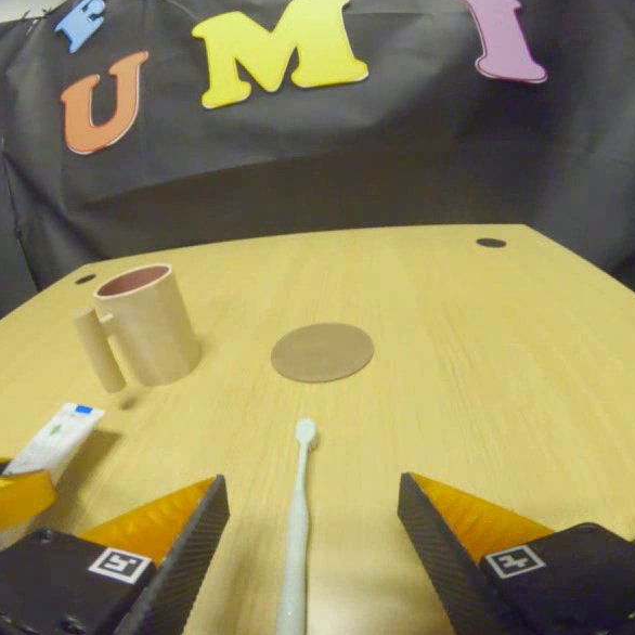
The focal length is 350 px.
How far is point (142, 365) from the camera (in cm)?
25.5
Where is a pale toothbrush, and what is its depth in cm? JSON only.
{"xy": [296, 539], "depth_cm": 13.5}
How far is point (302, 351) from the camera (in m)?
0.295
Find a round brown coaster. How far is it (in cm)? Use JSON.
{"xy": [322, 351], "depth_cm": 29.2}
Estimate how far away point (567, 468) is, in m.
0.145
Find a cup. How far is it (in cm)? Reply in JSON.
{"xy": [148, 325], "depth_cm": 24.0}
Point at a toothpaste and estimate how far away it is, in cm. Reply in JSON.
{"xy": [56, 441], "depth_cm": 17.2}
